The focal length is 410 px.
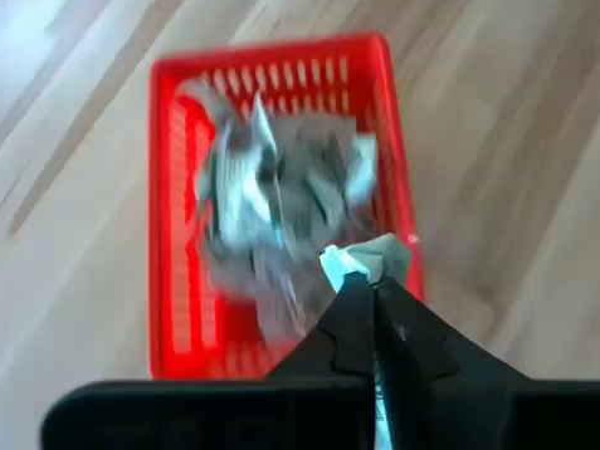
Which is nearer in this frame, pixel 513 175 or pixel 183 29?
pixel 513 175

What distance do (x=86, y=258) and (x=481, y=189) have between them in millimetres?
231

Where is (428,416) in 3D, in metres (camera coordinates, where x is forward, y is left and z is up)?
(0.059, -0.019, -0.029)

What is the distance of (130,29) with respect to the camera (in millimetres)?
282

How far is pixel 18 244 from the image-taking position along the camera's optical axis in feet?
0.839

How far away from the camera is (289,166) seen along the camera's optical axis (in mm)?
172

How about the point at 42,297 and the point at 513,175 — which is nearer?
the point at 513,175

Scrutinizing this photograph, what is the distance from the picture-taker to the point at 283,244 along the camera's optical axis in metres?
0.169

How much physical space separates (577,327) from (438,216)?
93mm

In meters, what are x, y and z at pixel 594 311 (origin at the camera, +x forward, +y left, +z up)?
(0.199, -0.155, -0.045)

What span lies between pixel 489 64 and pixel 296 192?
0.161 m

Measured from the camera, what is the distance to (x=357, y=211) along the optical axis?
6.70 inches

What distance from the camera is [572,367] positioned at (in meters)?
0.194

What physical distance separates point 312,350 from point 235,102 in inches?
6.64

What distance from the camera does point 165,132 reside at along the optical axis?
0.197 meters

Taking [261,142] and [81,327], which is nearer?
[261,142]

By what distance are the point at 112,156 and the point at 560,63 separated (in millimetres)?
280

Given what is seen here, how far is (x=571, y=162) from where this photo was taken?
0.717ft

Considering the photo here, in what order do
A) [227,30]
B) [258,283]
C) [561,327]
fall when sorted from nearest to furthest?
[258,283], [561,327], [227,30]

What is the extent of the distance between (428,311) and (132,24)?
286 millimetres

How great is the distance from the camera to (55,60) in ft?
0.930

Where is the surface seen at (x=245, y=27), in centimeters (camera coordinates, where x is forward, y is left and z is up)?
(27.0, 3.5, 12.9)

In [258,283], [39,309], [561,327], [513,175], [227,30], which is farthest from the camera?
[227,30]
